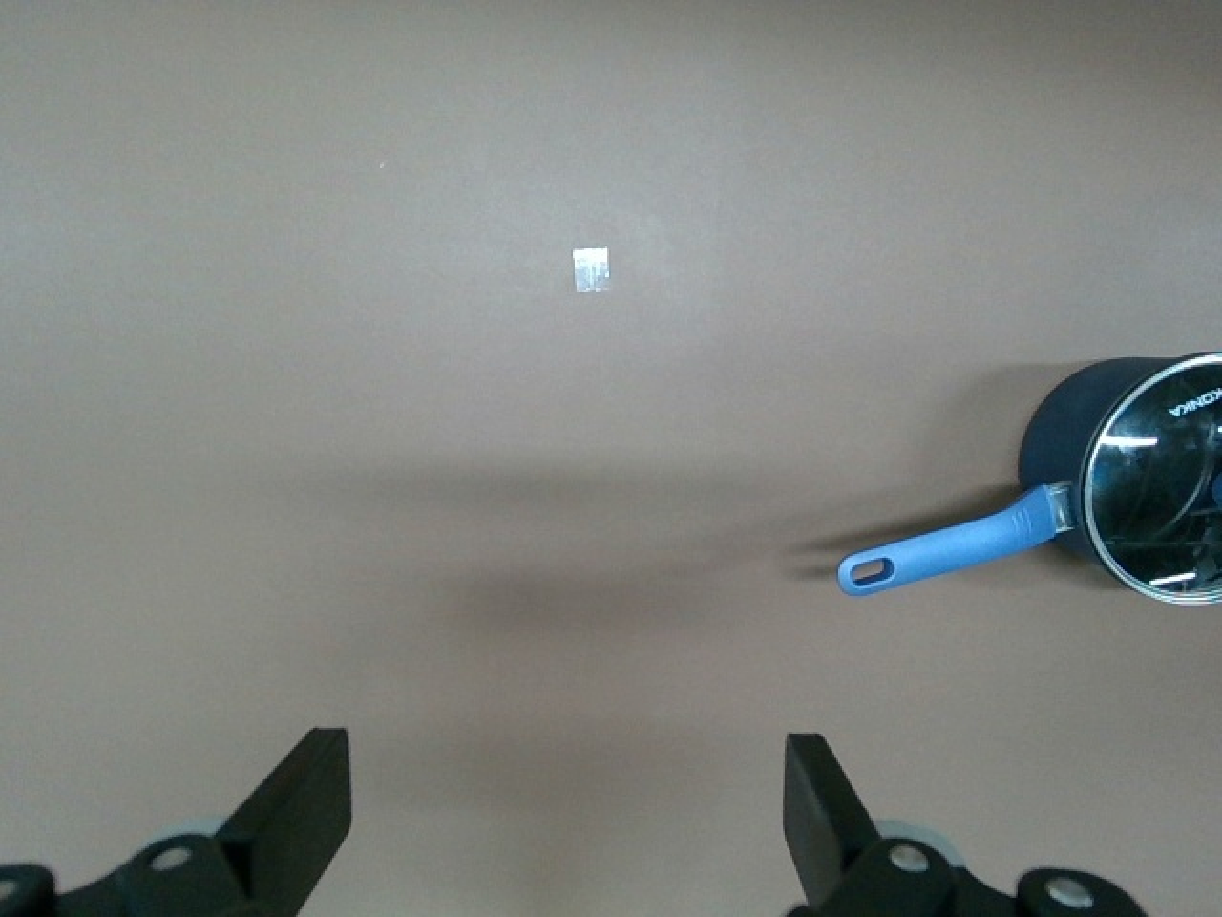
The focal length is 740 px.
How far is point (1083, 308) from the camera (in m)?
0.549
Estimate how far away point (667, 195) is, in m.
0.524
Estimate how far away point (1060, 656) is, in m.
0.597
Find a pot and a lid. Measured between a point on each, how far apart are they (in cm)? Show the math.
Pot: at (1121, 447), depth ≈ 49.2 cm
Lid: at (1152, 495), depth ≈ 50.2 cm
Difference across the image ≈ 4.3 cm
Depth difference = 50.2 − 49.2 = 1.0 cm
Total distance = √(difference across the image² + depth difference²) = √(4.3² + 1.0²) = 4.4 cm
